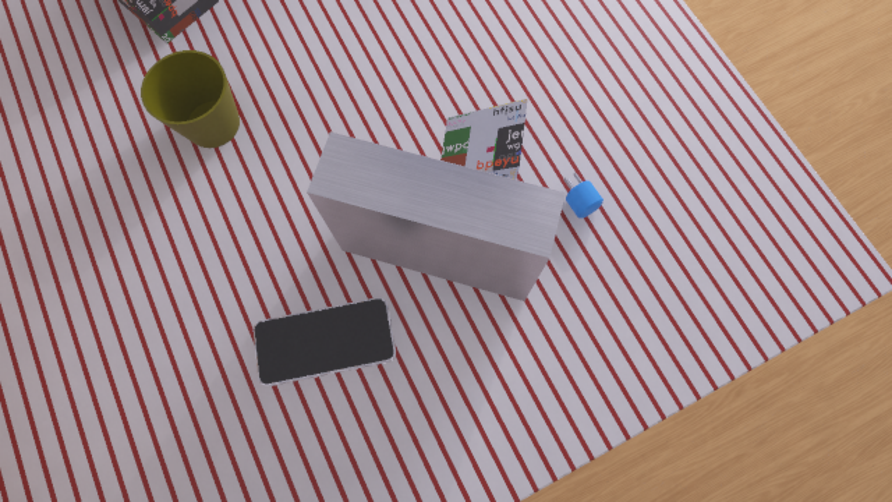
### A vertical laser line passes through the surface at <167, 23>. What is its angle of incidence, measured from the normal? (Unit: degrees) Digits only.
90

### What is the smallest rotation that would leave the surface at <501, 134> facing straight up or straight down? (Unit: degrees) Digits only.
35

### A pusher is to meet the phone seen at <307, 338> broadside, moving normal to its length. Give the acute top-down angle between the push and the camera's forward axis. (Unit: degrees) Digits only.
11

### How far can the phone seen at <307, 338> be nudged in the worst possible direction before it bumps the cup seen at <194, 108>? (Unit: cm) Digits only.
22

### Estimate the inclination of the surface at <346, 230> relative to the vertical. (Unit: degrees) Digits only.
0

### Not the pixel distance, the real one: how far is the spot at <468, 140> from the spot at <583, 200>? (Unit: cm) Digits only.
15

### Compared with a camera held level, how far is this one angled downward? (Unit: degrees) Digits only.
73

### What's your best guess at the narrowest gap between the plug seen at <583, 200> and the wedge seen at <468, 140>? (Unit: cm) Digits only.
5

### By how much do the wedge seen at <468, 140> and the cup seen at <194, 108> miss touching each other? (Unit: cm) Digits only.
24

